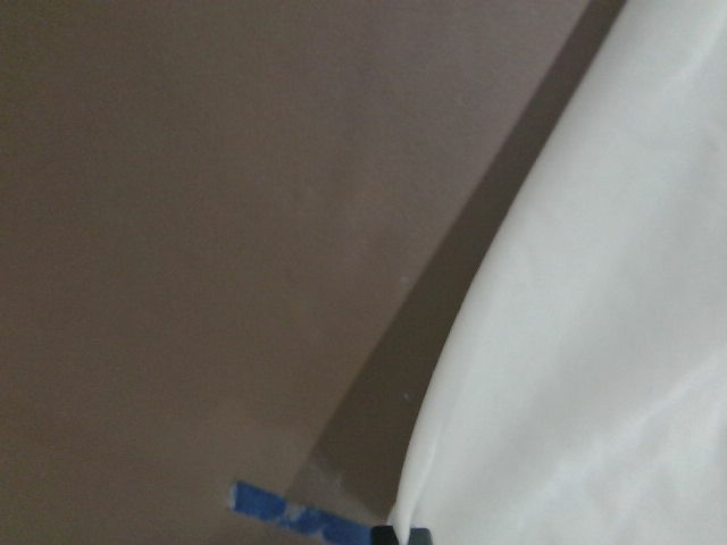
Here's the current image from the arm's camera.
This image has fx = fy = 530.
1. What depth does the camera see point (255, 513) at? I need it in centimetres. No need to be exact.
17 cm
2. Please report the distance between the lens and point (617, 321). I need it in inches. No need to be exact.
8 in
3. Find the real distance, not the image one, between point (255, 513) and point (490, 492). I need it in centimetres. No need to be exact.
8 cm
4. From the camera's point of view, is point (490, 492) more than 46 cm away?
No
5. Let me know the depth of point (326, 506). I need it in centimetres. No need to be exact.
18 cm
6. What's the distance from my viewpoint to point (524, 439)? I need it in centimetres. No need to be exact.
19 cm
